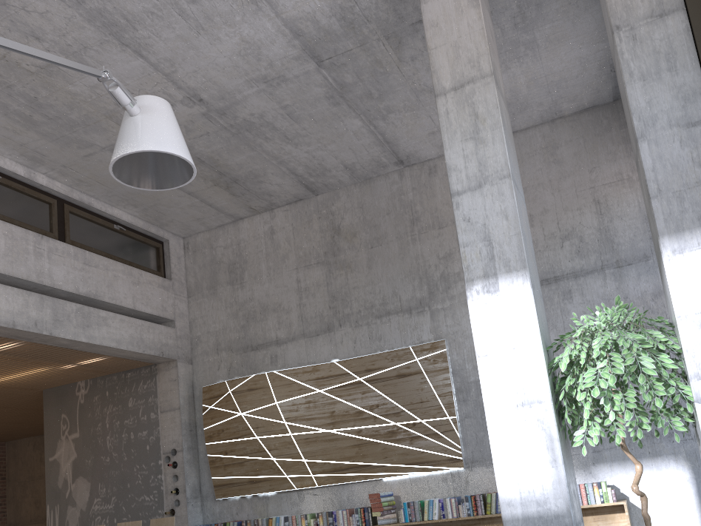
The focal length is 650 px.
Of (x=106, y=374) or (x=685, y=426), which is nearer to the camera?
(x=685, y=426)

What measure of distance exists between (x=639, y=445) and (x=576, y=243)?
363cm

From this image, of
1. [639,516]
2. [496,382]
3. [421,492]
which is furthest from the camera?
[421,492]

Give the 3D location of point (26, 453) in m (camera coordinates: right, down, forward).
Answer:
(-7.36, 4.30, 14.39)

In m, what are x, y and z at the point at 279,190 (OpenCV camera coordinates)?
(-0.92, -0.92, 8.65)

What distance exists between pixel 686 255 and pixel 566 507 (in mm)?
1572

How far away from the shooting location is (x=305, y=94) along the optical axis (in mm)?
6767

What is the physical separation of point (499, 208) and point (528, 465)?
161 centimetres

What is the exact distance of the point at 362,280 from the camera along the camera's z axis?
27.2ft

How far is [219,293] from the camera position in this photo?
9189 millimetres

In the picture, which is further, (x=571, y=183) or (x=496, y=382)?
(x=571, y=183)

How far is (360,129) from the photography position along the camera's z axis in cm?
751

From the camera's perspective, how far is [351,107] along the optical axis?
7.08 meters

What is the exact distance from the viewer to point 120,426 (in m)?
8.93

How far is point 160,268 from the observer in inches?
361

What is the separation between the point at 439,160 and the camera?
829 centimetres

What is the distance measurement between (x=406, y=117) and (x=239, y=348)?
3746mm

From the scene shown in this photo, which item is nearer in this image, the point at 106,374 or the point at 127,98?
the point at 127,98

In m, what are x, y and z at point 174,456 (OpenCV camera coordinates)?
(-2.35, 2.57, 8.42)

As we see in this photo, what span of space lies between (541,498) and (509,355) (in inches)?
34.2

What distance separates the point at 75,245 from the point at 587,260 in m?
5.91

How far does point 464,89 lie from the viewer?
4515 millimetres

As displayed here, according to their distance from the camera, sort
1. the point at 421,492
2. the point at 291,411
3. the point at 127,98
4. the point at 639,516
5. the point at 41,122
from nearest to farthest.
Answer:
the point at 127,98
the point at 639,516
the point at 41,122
the point at 421,492
the point at 291,411
